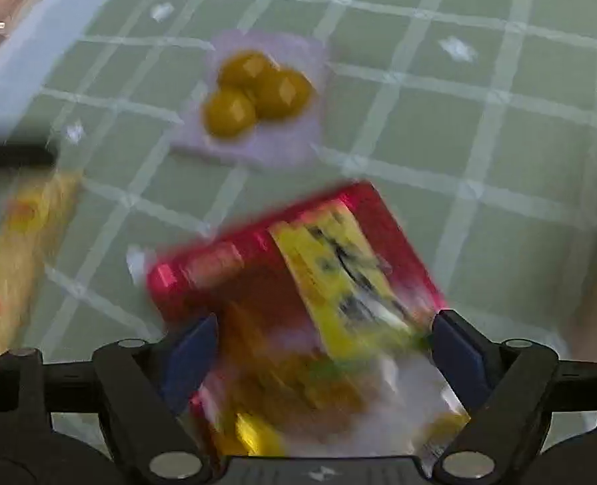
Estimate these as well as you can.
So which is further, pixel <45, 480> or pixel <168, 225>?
pixel <168, 225>
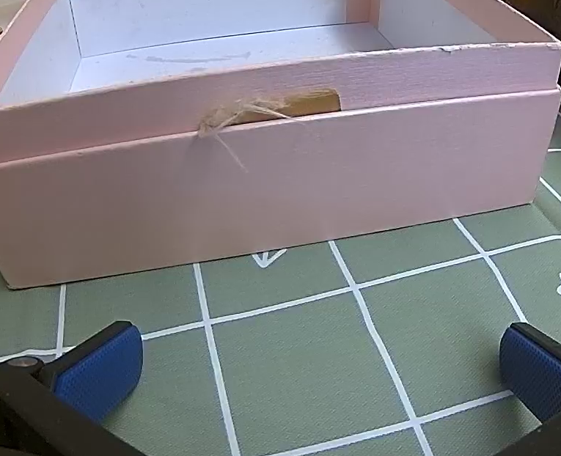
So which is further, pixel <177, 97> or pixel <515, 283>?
pixel <515, 283>
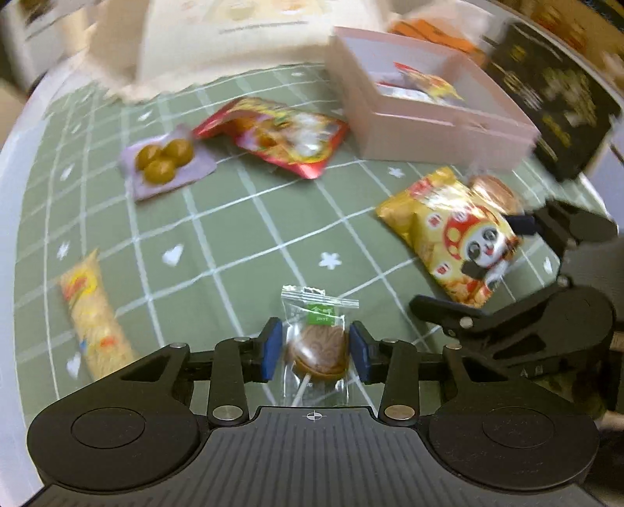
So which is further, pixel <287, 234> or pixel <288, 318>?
pixel <287, 234>
